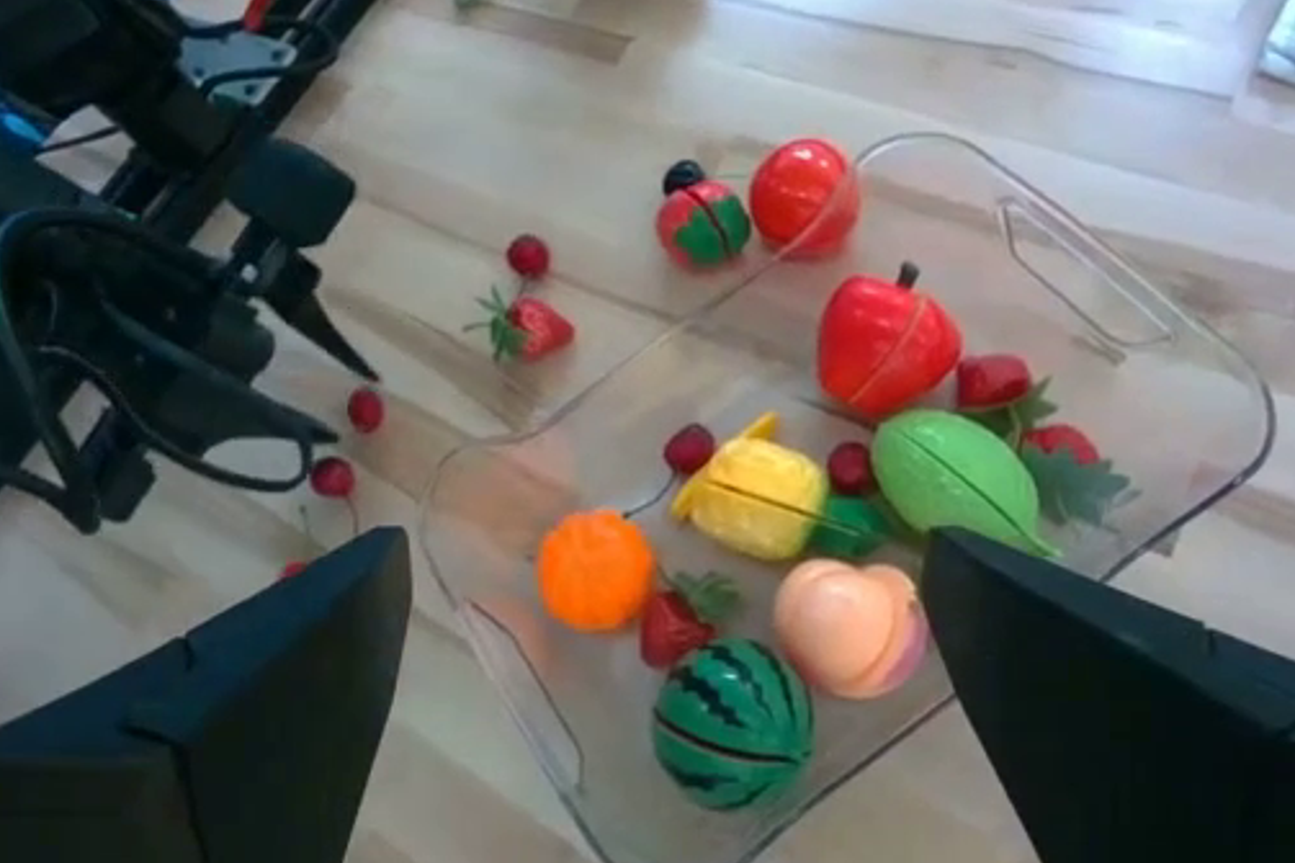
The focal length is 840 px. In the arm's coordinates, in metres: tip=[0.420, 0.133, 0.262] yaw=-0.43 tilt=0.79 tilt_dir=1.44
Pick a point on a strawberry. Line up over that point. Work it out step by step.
Strawberry: at (686, 611)
Going straight down, the gripper lands at: (814, 694)
Gap right in the picture ≈ -0.051 m
Gap up in the picture ≈ 0.035 m
Picture right, in the arm's axes = (cos(yaw), sin(yaw)) = (cos(-0.43), sin(-0.43)) = (0.909, -0.417)
Picture up, in the arm's axes = (-sin(yaw), cos(yaw)) = (0.417, 0.909)
Move = gap right × picture right + gap up × picture up = -0.051 × (0.909, -0.417) + 0.035 × (0.417, 0.909) = (-0.032, 0.053) m
New position = tip + move = (0.420, 0.133) + (-0.032, 0.053) = (0.388, 0.186) m
Distance to move = √((-0.032)² + 0.053²) = 0.062 m
Lined up before moving (within 0.02 m)? 0.062 ≥ 0.02, so no
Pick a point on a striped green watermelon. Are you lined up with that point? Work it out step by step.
Striped green watermelon: at (732, 727)
Going straight down, the gripper lands at: (814, 694)
Gap right in the picture ≈ -0.028 m
Gap up in the picture ≈ -0.013 m
Picture right, in the arm's axes = (cos(yaw), sin(yaw)) = (cos(-0.43), sin(-0.43)) = (0.909, -0.417)
Picture up, in the arm's axes = (-sin(yaw), cos(yaw)) = (0.417, 0.909)
Move = gap right × picture right + gap up × picture up = -0.028 × (0.909, -0.417) + (-0.013) × (0.417, 0.909) = (-0.031, 0.000) m
New position = tip + move = (0.420, 0.133) + (-0.031, 0.000) = (0.389, 0.133) m
Distance to move = √((-0.031)² + 0.000²) = 0.031 m
Lined up (within 0.02 m)? 0.031 ≥ 0.02, so no
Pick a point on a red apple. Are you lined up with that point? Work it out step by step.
Red apple: at (892, 343)
Going straight down, the gripper lands at: (814, 694)
Gap right in the picture ≈ 0.043 m
Gap up in the picture ≈ 0.137 m
Picture right, in the arm's axes = (cos(yaw), sin(yaw)) = (cos(-0.43), sin(-0.43)) = (0.909, -0.417)
Picture up, in the arm's axes = (-sin(yaw), cos(yaw)) = (0.417, 0.909)
Move = gap right × picture right + gap up × picture up = 0.043 × (0.909, -0.417) + 0.137 × (0.417, 0.909) = (0.096, 0.107) m
New position = tip + move = (0.420, 0.133) + (0.096, 0.107) = (0.516, 0.240) m
Distance to move = √(0.096² + 0.107²) = 0.144 m
Lined up (within 0.02 m)? 0.144 ≥ 0.02, so no
